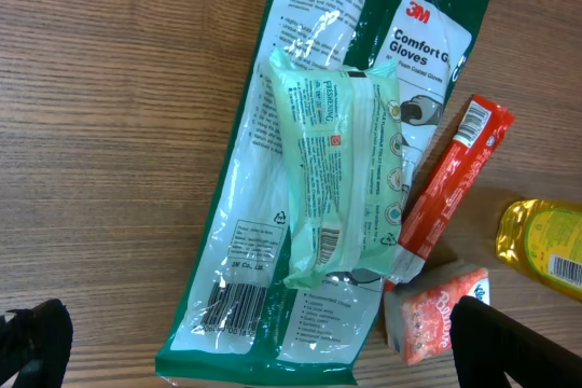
Euclidean distance to the gripper's fingertips: which is smaller, that of the bottle or that of the black striped barcode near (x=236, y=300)? Name the object. Return JSON. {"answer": "black striped barcode"}
To reach the pale green wipes packet, does the black striped barcode need to go left or right, judging by the image? Return JSON. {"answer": "right"}
The gripper should line up with the pale green wipes packet. Does that mean moving down or up in the image? Return JSON. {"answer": "up"}
